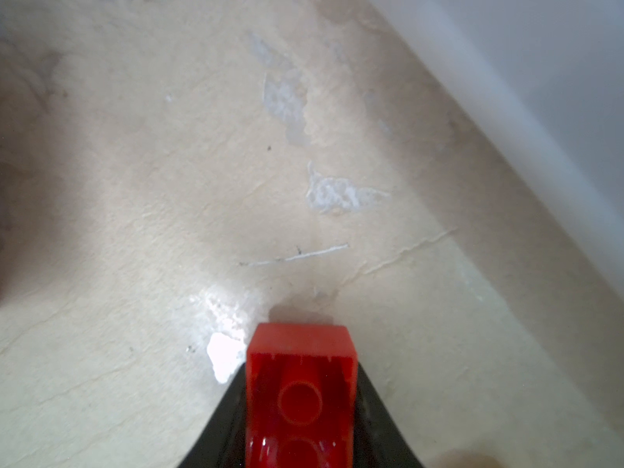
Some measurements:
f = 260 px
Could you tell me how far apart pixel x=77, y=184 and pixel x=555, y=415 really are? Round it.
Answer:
Estimated: 0.20 m.
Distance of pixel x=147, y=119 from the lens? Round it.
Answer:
Estimated at 0.10 m.
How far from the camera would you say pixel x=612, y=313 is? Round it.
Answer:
Depth: 0.10 m.
